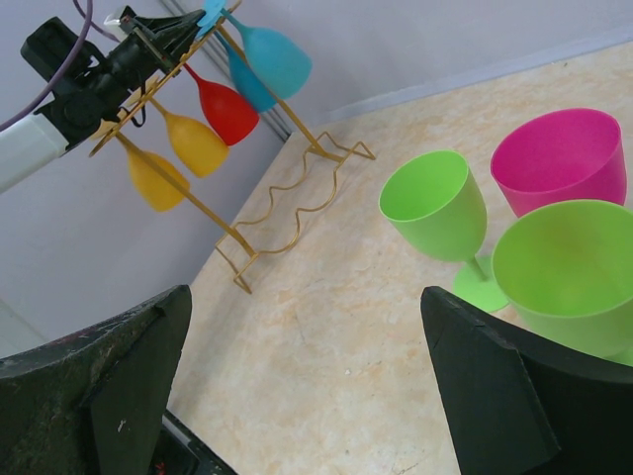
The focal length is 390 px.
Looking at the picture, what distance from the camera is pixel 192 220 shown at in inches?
36.40

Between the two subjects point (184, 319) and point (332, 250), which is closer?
point (184, 319)

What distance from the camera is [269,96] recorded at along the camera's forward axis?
0.691 m

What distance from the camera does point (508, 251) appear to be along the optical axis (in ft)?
0.845

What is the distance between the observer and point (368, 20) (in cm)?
71.6

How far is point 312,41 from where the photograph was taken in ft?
2.678

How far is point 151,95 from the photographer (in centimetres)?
57.6

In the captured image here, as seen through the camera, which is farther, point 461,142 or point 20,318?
point 20,318

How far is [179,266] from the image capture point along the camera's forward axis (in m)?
0.905

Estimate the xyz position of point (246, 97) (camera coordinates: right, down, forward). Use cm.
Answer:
(-12.5, -25.8, 69.5)

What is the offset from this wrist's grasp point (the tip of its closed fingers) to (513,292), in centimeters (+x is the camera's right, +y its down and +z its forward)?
(13.5, 1.4, 10.7)

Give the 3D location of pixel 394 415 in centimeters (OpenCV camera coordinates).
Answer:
(8.1, 18.1, 40.1)

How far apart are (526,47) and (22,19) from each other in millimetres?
886

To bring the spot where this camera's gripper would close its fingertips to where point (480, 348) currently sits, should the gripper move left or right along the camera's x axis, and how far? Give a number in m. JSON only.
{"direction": "right", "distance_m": 0.046}

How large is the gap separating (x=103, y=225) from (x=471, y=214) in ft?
2.439

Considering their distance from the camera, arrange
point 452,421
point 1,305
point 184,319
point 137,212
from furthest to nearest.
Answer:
point 137,212
point 1,305
point 184,319
point 452,421

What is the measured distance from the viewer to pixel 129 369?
0.324 feet

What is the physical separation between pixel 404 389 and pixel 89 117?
20.52 inches

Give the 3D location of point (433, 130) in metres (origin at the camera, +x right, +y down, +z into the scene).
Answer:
(0.202, -0.190, 0.665)

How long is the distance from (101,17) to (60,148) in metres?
0.460

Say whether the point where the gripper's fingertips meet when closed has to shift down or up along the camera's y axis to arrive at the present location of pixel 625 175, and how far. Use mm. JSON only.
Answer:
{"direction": "up", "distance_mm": 65}

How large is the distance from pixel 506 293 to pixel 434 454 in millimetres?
201

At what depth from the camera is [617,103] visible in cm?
46.7

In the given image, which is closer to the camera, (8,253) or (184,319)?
(184,319)

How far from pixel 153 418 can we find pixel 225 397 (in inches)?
19.75

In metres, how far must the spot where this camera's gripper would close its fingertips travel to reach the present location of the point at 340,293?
0.416

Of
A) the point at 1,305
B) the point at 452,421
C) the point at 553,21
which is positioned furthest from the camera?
the point at 1,305
